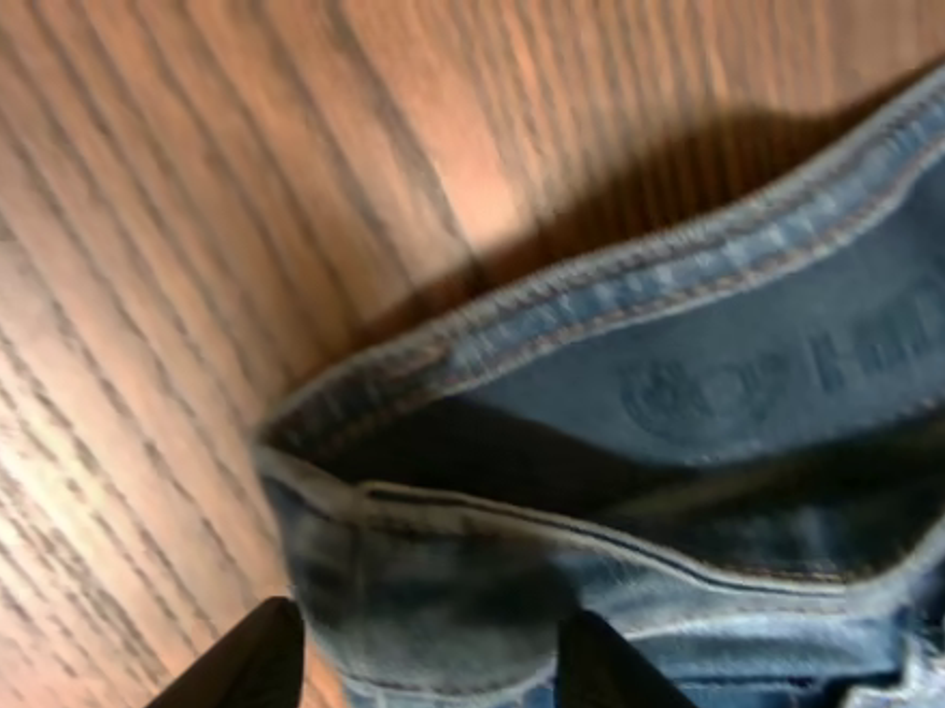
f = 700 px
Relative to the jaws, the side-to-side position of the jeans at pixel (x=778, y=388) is 5.3 cm to the right.
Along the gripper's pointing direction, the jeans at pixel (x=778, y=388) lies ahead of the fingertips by 2.5 cm.
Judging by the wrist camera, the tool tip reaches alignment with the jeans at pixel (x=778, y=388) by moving up.
